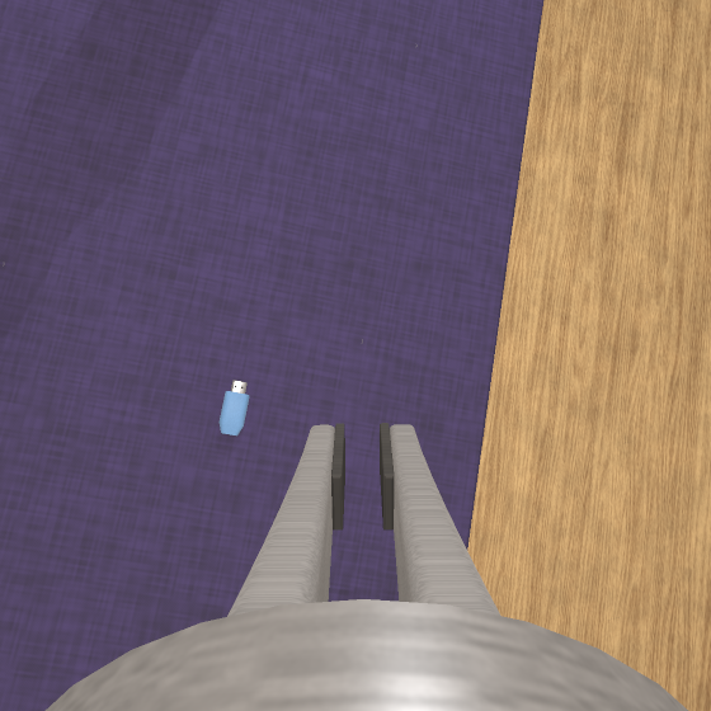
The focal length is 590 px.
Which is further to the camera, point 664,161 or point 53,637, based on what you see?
point 664,161

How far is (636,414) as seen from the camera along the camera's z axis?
3.740 feet

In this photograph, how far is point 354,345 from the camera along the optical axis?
36.2cm

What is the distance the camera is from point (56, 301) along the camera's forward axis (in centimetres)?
33.7

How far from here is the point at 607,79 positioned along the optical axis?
4.115 feet

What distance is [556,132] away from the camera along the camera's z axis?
1.212 meters

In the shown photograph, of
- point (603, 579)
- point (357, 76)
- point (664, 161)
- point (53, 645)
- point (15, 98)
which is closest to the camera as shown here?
point (53, 645)

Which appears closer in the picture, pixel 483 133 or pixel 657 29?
pixel 483 133

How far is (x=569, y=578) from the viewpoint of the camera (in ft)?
3.494

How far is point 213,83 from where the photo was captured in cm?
37.4

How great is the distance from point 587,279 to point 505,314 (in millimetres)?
190

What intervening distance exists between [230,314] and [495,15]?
28.5 cm

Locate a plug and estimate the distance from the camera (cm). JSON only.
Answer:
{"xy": [234, 409], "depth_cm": 33.7}

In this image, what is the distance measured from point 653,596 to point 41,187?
1173 mm

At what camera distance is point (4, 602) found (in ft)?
1.011

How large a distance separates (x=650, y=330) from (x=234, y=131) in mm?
1045

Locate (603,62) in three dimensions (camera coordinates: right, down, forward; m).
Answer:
(0.529, -0.623, 1.259)

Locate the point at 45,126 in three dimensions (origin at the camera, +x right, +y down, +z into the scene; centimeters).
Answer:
(-18.5, -13.6, 35.2)
